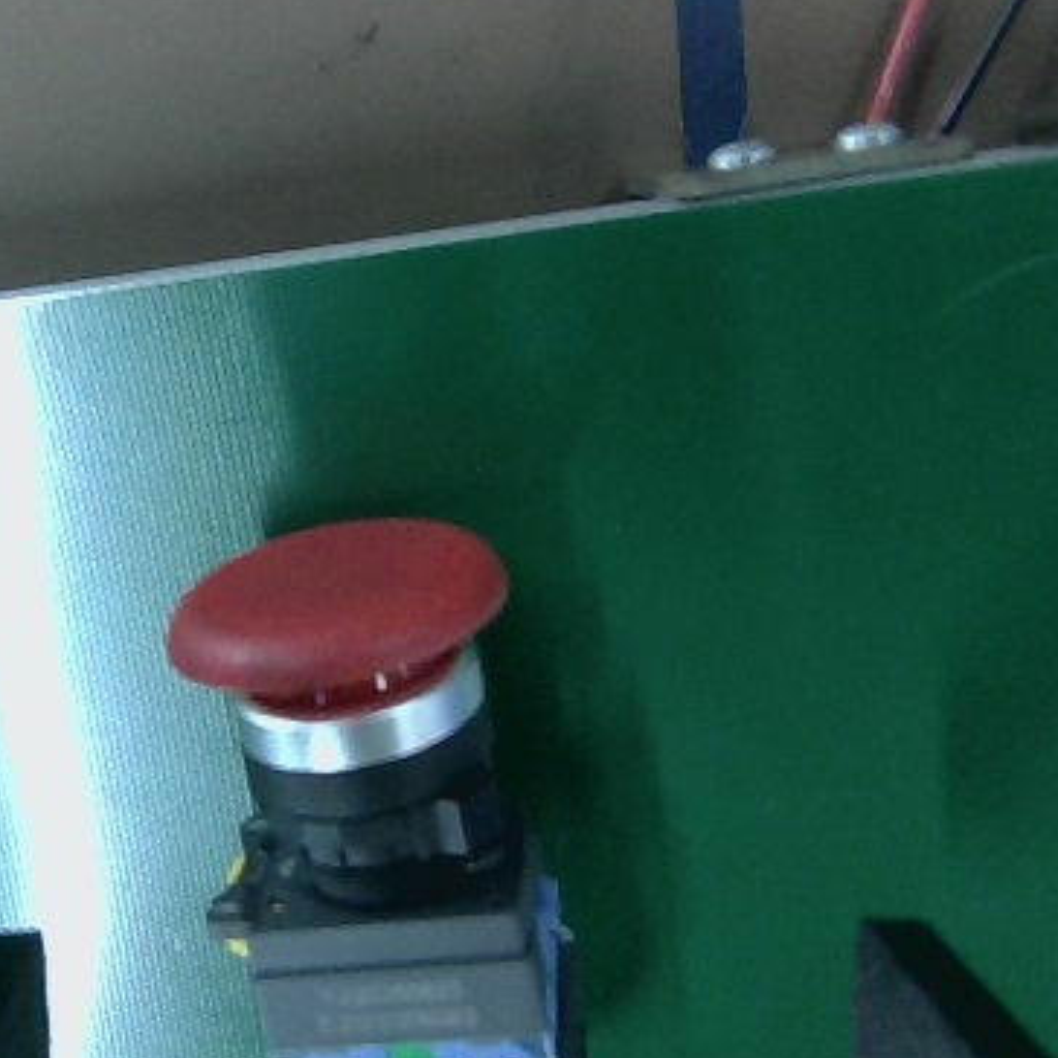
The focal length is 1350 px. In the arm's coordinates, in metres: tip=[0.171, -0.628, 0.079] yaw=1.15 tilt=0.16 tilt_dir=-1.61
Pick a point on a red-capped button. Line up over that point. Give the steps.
Red-capped button: pixel (332, 608)
Spot straight below the gripper: (442, 957)
Error right in the image ~ -0.012 m
Error up in the image ~ 0.043 m
Image right, in the arm's axes = (cos(yaw), sin(yaw)) = (cos(1.15), sin(1.15)) = (0.408, 0.913)
Image up, in the arm's axes = (-sin(yaw), cos(yaw)) = (-0.913, 0.408)
Move = error right * image right + error up * image up = -0.012 * (0.408, 0.913) + 0.043 * (-0.913, 0.408) = (-0.044, 0.007) m
Target = tip + move = (0.171, -0.628) + (-0.044, 0.007) = (0.127, -0.621) m
Distance to move = sqrt((-0.044)**2 + 0.007**2) = 0.045 m
Lined up to begin with (within 0.02 m)? 0.045 >= 0.02, so no
